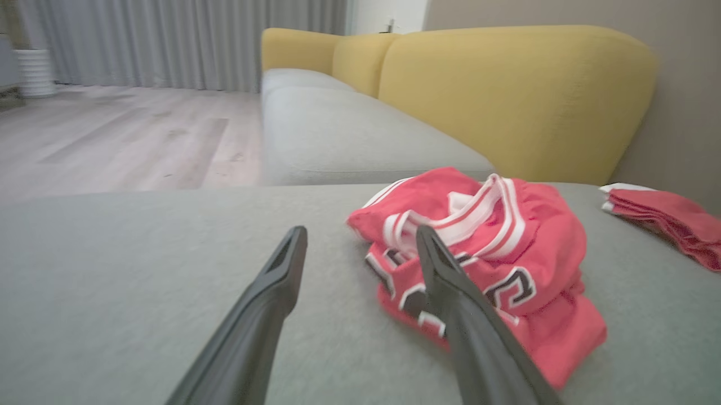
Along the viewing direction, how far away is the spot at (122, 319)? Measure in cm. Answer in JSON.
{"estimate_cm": 17}
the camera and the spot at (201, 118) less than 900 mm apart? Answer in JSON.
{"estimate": false}
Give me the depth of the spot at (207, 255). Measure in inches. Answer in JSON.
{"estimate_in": 9}
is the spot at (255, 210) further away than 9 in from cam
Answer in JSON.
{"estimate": true}
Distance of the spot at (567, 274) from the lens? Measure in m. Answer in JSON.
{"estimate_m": 0.19}
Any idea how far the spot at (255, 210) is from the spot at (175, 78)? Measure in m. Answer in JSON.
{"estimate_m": 3.59}
